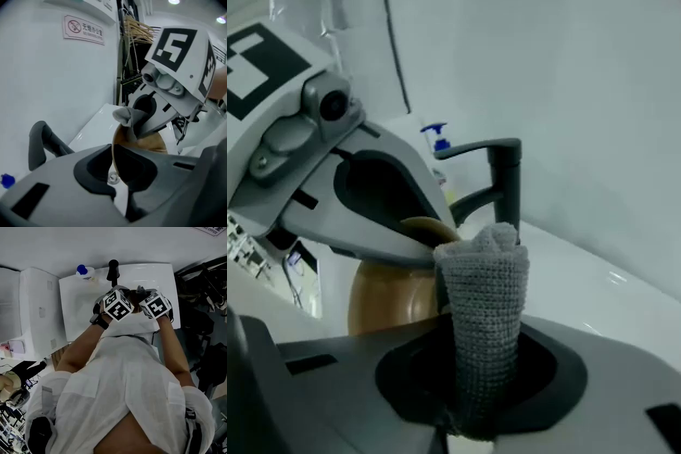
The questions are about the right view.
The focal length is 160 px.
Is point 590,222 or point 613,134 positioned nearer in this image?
point 613,134

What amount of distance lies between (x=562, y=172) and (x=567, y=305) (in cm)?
20.2

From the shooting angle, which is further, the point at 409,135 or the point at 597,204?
the point at 409,135

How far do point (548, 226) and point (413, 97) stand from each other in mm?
553

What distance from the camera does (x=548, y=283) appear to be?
215 millimetres

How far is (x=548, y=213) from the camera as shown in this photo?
0.27 meters

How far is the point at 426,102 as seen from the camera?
0.41m

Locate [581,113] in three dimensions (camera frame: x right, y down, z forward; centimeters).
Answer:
(15.6, -14.9, 14.3)

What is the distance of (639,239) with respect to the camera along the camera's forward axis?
0.463 feet

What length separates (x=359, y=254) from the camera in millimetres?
86

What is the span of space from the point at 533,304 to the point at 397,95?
67.9 centimetres

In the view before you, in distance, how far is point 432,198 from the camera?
0.12m

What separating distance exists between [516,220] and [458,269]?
187 millimetres

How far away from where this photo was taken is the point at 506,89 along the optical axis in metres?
0.21

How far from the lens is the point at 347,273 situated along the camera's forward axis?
15.06 inches

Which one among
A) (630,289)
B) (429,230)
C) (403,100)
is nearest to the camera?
(429,230)

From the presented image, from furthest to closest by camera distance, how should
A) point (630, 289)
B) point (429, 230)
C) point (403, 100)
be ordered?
point (403, 100), point (630, 289), point (429, 230)

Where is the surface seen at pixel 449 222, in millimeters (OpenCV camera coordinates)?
(-4, -4, 122)

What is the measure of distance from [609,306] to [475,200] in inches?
9.43

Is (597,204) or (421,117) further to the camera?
(421,117)

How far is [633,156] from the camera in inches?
4.42

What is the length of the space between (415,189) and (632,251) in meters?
0.30

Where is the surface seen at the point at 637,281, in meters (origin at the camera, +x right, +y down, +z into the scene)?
(0.268, 0.087, 0.145)
